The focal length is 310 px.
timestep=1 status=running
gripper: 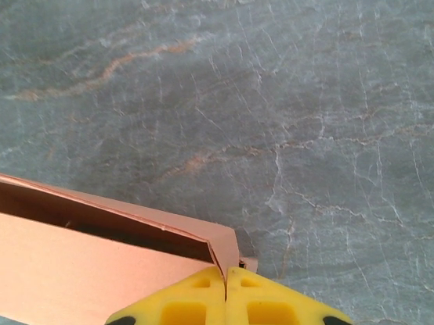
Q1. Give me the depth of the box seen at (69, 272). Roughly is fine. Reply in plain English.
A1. Along the camera's viewing axis, the box seen at (69, 272) is 11 cm out.

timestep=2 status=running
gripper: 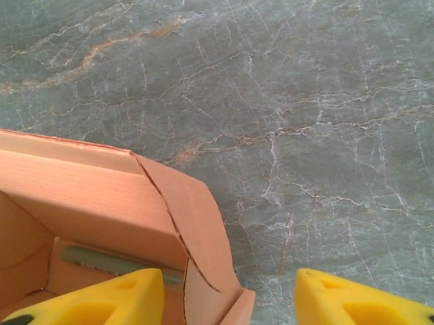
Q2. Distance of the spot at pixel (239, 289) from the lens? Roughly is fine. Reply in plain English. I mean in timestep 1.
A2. The photo places the spot at pixel (239, 289) at a depth of 8 cm.

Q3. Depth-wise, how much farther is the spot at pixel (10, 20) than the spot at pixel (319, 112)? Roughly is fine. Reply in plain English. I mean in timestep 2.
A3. The depth gap between the spot at pixel (319, 112) and the farther spot at pixel (10, 20) is 6 cm.

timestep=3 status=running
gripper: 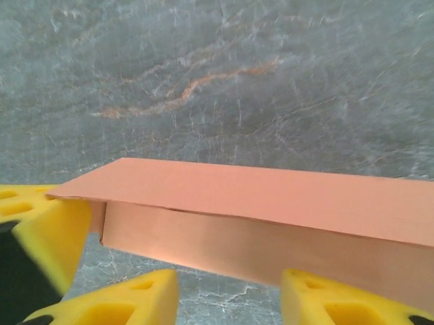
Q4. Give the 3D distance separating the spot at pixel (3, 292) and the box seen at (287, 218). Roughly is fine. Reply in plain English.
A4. A string stretched from the spot at pixel (3, 292) to the box seen at (287, 218) would measure 9 cm.

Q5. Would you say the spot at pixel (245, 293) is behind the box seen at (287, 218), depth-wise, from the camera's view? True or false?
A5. true

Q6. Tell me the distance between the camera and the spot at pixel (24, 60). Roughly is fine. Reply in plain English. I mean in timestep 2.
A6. The distance from the camera to the spot at pixel (24, 60) comes out to 26 cm.

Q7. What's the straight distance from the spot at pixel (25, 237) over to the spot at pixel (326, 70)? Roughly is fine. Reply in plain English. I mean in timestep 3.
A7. The spot at pixel (25, 237) and the spot at pixel (326, 70) are 22 cm apart.

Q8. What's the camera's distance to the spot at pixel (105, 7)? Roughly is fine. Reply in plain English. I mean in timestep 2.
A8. From where the picture was taken, the spot at pixel (105, 7) is about 25 cm away.

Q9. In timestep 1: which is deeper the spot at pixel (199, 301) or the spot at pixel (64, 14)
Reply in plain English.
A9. For the spot at pixel (199, 301) versus the spot at pixel (64, 14), the deeper object is the spot at pixel (64, 14).

